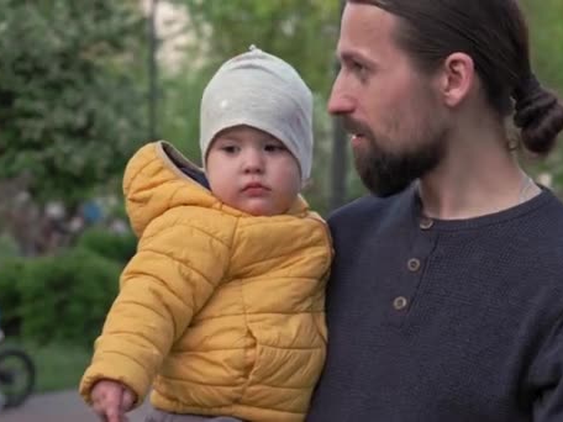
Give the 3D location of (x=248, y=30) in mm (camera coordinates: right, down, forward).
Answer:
(-678, -3748, 30153)

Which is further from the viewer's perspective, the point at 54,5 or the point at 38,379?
the point at 54,5

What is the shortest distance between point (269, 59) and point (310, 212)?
1.05 feet

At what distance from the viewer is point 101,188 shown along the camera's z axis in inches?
1268

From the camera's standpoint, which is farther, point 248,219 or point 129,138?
point 129,138

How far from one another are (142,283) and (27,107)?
2353cm

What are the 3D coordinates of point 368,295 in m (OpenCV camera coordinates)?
(0.16, 0.16, 2.67)

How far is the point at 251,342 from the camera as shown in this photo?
2661 millimetres

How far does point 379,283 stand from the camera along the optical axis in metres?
2.66

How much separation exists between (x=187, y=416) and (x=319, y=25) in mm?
27558

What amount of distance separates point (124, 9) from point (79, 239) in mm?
4450

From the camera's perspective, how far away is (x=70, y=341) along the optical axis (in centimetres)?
1719

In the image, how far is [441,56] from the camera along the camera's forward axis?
251cm

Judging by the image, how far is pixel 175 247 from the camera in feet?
8.81

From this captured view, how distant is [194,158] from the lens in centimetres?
2526

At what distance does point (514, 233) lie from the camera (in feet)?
8.13

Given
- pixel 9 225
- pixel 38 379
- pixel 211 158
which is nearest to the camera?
pixel 211 158

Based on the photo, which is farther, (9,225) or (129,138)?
(129,138)

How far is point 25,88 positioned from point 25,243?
10.6ft

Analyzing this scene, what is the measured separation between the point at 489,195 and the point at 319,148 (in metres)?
23.2

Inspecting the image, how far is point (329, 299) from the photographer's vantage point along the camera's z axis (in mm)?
2782

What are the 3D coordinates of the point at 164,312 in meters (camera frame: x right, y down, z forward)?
(-0.21, 0.18, 2.59)

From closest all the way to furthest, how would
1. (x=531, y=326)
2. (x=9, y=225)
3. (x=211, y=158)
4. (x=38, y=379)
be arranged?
(x=531, y=326), (x=211, y=158), (x=38, y=379), (x=9, y=225)
